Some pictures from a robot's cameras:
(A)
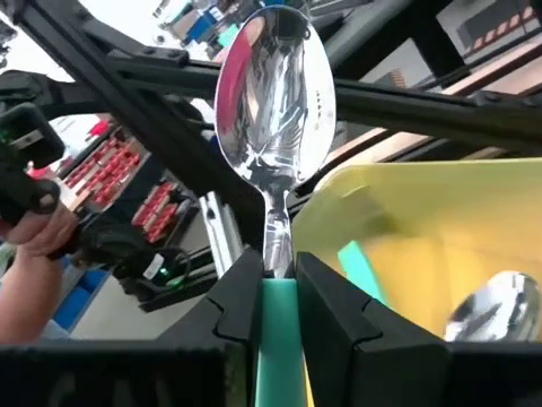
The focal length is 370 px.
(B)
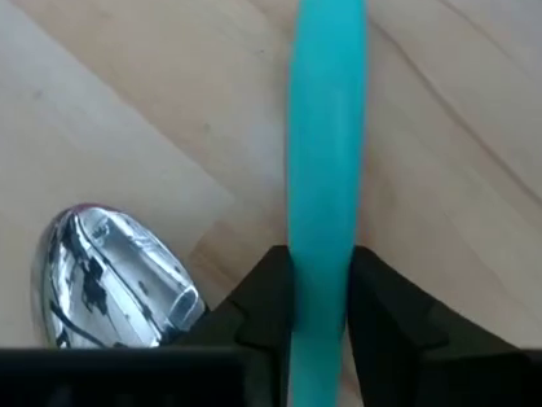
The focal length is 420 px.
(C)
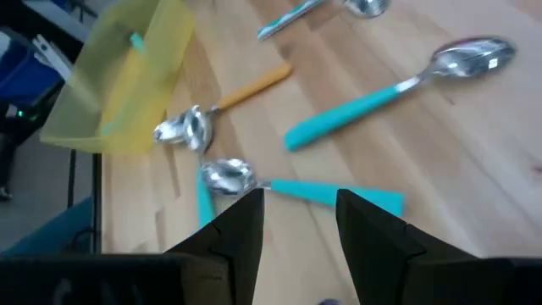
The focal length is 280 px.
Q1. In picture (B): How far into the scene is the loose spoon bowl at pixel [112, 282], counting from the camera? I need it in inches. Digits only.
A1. 3.9

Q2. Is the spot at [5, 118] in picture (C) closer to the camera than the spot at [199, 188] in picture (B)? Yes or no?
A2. No

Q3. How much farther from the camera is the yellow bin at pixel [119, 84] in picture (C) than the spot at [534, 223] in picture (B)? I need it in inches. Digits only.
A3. 15.1

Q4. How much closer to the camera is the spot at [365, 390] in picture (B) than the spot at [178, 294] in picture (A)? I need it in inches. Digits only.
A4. 14.7

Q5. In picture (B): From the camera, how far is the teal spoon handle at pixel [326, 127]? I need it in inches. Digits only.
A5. 3.6

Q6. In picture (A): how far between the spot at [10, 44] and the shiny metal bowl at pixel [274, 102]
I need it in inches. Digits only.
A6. 170.3

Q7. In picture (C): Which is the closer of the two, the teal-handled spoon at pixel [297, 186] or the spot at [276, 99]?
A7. teal-handled spoon at pixel [297, 186]

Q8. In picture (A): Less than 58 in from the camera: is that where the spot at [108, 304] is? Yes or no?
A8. No

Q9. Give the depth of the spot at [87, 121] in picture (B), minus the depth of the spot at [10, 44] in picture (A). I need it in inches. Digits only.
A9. -126.3

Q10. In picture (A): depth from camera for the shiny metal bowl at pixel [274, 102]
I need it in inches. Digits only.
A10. 4.6

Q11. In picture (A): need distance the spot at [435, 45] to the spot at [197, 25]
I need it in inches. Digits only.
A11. 136.5

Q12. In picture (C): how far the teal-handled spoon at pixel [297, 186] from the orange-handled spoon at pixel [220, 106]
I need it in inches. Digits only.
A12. 6.0

